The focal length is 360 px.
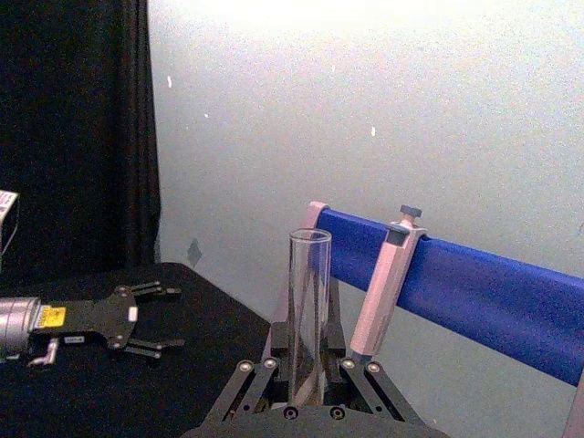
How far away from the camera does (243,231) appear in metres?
0.720

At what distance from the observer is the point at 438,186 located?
417mm

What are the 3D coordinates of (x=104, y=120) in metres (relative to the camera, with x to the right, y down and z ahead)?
(-0.483, -0.257, 0.930)

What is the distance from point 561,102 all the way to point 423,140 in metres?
0.134

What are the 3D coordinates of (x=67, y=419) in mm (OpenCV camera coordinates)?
(-262, 235, 418)

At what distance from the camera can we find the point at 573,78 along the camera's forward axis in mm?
317

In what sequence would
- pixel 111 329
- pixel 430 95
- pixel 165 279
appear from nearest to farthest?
pixel 111 329 → pixel 430 95 → pixel 165 279

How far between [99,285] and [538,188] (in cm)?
79.3

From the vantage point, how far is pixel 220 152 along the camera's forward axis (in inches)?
29.54

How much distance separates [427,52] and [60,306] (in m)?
0.497

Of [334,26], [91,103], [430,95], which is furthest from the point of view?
[91,103]

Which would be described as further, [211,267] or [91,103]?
[91,103]

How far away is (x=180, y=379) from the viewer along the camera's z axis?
0.503m

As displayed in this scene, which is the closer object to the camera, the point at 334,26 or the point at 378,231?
the point at 378,231

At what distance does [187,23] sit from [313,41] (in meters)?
0.407

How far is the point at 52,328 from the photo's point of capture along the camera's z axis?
363 mm

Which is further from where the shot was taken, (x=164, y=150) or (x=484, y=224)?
(x=164, y=150)

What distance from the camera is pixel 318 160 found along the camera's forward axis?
551 millimetres

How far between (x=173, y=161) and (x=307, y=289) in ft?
2.782

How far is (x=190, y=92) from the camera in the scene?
0.814m

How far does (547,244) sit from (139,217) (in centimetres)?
92.5

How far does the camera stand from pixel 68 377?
1.597ft

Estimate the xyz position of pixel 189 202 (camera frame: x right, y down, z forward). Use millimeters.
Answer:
(-244, -42, 872)
